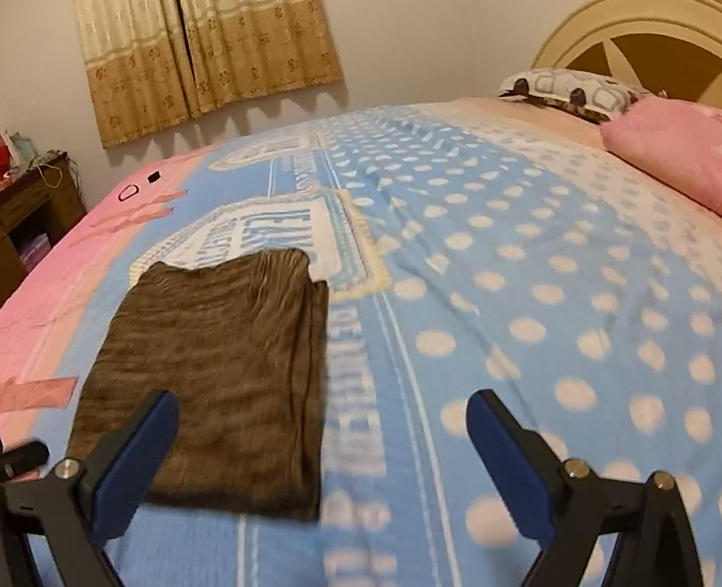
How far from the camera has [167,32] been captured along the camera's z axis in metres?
1.34

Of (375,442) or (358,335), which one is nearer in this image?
(375,442)

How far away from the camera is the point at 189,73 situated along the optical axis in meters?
1.51

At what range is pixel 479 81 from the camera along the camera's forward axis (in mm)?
1868

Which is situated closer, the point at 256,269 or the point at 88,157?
the point at 256,269

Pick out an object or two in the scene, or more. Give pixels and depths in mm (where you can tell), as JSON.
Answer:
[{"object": "headboard", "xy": [684, 50]}, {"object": "patterned pillow", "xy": [571, 87], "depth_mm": 838}, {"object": "pink pillow", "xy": [712, 167]}]

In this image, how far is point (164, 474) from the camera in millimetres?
172

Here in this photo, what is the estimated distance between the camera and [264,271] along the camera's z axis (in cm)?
31.4

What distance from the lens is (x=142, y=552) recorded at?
13.8cm

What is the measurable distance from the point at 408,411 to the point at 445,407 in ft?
0.08

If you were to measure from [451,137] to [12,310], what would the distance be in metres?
0.92

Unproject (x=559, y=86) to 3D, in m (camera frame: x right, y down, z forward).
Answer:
(0.653, -0.644, 0.882)

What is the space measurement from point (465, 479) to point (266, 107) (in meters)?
2.06

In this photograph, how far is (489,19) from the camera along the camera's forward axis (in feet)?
4.95

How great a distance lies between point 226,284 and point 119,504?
26.6cm

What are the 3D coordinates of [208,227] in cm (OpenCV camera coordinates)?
(-22.4, -9.8, 49.4)

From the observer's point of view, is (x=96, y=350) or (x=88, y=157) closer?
(x=96, y=350)

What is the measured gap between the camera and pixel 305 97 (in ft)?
5.92
